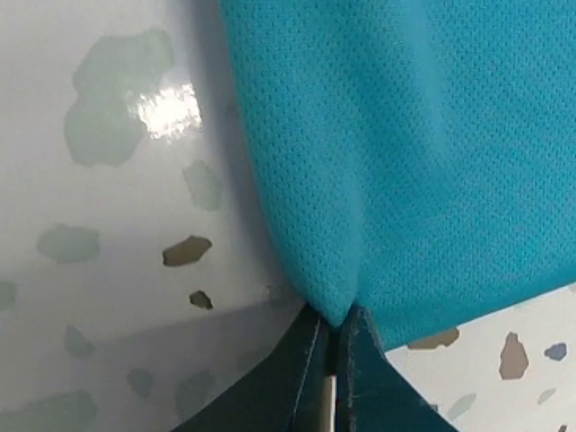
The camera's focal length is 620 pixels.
Check if the speckled tabletop located at [30, 147] is closer to camera than pixel [452, 415].
Yep

Check if pixel [498, 271] is closer to camera than pixel [273, 197].
Nope

Check if pixel [46, 415] is closer to camera than pixel [439, 364].
Yep

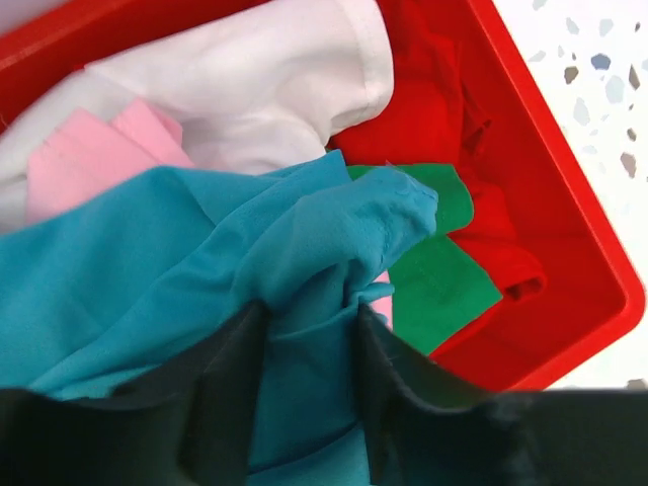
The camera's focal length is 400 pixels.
Check if the teal shirt located at [203, 263] is closer to camera than the bin located at [587, 253].
Yep

Check if pixel [558, 268] is closer to camera than pixel [65, 455].
Nope

Check if pixel [280, 19] is closer to camera than the red cloth located at [425, 91].
Yep

